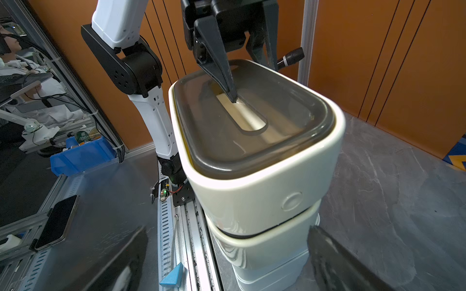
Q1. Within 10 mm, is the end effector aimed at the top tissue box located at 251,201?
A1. no

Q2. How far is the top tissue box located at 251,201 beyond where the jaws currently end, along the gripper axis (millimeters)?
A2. about 6 mm

